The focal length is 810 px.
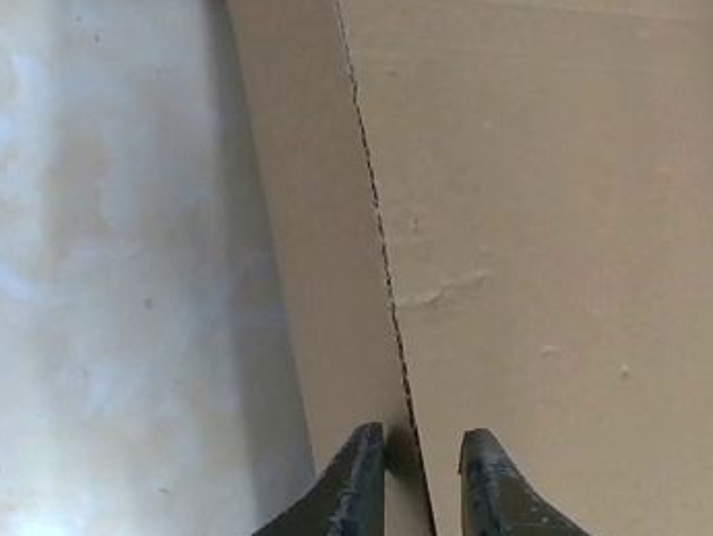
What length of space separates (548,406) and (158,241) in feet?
0.37

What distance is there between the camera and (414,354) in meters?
0.20

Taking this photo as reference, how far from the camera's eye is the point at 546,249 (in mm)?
230

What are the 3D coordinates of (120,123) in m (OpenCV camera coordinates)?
(-0.057, -0.035, 0.206)

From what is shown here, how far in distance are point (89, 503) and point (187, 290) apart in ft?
0.20

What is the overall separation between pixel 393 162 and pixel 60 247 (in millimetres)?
85

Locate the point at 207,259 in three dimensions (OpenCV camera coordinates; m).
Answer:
(-0.039, -0.002, 0.219)

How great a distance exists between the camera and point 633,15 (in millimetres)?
261

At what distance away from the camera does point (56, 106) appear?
19.9cm

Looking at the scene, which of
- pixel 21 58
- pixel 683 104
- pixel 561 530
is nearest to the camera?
pixel 561 530

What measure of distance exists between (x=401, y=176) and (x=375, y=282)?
57mm

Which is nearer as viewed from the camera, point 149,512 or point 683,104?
point 149,512

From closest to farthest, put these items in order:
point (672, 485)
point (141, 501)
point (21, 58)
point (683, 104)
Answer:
point (21, 58) < point (141, 501) < point (672, 485) < point (683, 104)

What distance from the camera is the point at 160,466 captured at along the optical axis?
217mm

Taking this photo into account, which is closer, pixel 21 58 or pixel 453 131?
pixel 21 58

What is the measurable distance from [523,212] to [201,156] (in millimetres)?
89

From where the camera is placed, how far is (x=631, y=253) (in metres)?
0.24

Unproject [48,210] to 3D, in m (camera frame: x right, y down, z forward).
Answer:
(-0.073, -0.013, 0.200)

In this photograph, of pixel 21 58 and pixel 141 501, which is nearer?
pixel 21 58

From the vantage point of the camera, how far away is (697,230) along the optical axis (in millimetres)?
259

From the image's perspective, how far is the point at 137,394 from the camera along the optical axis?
0.21m

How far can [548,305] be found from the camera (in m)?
0.23

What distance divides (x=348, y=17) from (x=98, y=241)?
0.278ft
